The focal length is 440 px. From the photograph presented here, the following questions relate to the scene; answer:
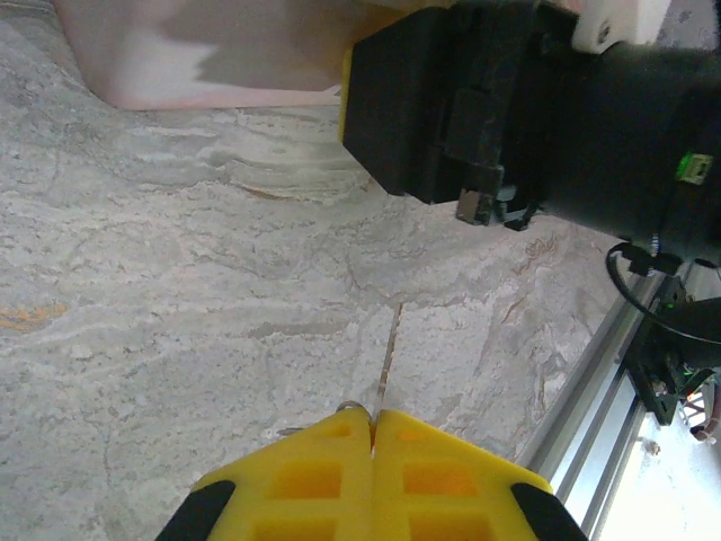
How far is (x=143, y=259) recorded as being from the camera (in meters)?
0.146

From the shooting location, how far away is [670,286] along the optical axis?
1.536 feet

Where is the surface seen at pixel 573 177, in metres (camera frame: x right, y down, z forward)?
(0.061, -0.027, 0.128)

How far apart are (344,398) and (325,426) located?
0.103 m

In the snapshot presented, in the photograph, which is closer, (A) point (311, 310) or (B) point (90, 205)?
(B) point (90, 205)

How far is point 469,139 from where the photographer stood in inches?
5.05

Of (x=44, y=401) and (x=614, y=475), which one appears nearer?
(x=44, y=401)

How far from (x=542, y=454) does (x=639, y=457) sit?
0.135 meters

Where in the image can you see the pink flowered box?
(193, 56)

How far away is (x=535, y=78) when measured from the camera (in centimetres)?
12.2

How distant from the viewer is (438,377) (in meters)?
0.221

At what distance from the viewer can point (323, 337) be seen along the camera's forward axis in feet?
0.603

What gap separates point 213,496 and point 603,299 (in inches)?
14.91

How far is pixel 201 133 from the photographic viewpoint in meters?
0.172

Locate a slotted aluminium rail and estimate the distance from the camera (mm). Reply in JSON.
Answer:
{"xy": [608, 373], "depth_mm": 342}

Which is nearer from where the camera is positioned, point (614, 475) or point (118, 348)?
point (118, 348)

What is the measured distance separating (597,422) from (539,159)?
252mm

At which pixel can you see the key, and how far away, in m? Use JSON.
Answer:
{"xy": [390, 345], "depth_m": 0.206}

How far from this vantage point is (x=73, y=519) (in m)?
0.118

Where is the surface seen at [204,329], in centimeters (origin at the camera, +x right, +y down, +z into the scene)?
(-5.6, 2.0, 15.3)
